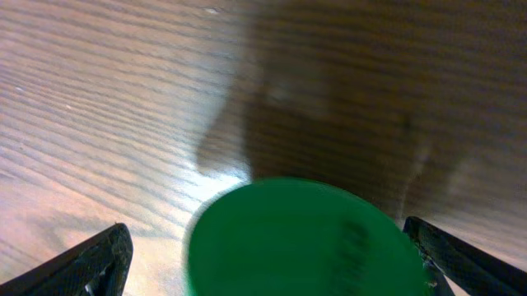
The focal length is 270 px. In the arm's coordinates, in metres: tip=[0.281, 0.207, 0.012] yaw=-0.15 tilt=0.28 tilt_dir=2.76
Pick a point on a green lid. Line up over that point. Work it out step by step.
Green lid: pixel (291, 238)
Spot straight below the gripper: (275, 209)
Gap right in the image ≈ 0.013 m
Gap up in the image ≈ 0.015 m (measured parallel to the ground, though from here the point appears below the landing spot)
Image right, in the arm's axes = (cos(yaw), sin(yaw)) = (cos(-0.15), sin(-0.15)) = (0.989, -0.149)
Image up, in the arm's axes = (-sin(yaw), cos(yaw)) = (0.149, 0.989)
Move = gap right × image right + gap up × image up = 0.013 × (0.989, -0.149) + 0.015 × (0.149, 0.989) = (0.015, 0.013) m
New position = tip + move = (0.281, 0.207) + (0.015, 0.013) = (0.296, 0.220) m
Distance to move = √(0.015² + 0.013²) = 0.01985 m
Already lined up (within 0.02 m)? 0.01985 < 0.02, so yes
